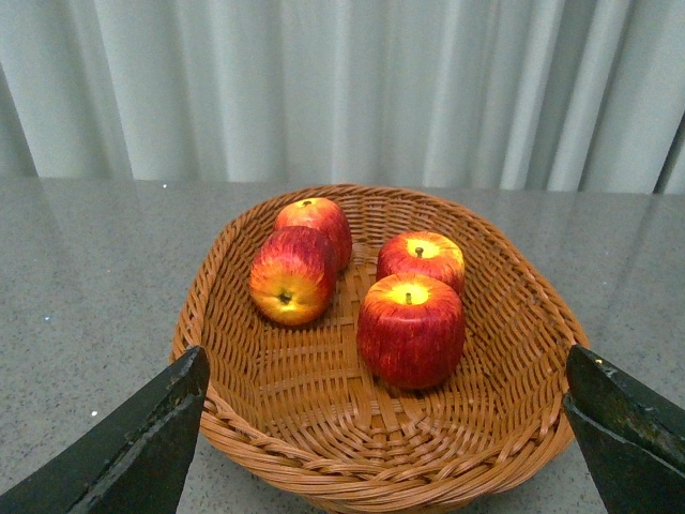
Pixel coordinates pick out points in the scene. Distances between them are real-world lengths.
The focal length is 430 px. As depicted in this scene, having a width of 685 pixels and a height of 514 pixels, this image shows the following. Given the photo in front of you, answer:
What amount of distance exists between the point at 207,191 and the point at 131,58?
202 mm

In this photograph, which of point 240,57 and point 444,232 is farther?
point 240,57

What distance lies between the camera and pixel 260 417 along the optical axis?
0.251m

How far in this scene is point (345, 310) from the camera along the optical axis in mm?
355

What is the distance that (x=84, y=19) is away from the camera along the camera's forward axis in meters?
0.579

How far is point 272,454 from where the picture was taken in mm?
174

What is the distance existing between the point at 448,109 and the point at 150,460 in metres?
0.615

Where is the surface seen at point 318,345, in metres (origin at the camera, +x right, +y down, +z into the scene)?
(-0.017, 0.060, 0.313)

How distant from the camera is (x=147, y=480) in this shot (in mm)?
73

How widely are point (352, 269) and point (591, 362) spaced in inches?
12.67

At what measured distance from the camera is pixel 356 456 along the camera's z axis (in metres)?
0.232

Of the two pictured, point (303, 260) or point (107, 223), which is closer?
point (303, 260)

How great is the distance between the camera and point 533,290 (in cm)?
28.7

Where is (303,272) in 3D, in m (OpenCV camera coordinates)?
(-0.027, 0.006, 0.301)

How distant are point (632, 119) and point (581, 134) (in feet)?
0.237

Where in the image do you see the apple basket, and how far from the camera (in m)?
(215,322), 0.271 m

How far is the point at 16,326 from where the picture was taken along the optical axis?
0.347m

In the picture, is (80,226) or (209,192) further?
(209,192)
